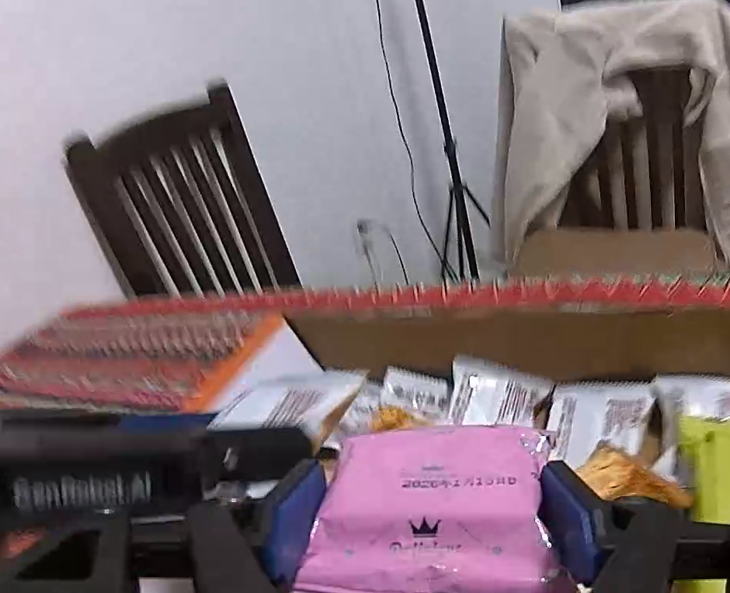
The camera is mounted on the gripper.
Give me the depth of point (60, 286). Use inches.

~31.1 in

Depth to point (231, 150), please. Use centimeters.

~108.9 cm

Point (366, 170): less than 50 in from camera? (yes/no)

no

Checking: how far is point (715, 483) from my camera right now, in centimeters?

~21.0 cm

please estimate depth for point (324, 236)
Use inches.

~55.3 in

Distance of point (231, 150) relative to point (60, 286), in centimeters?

~44.5 cm

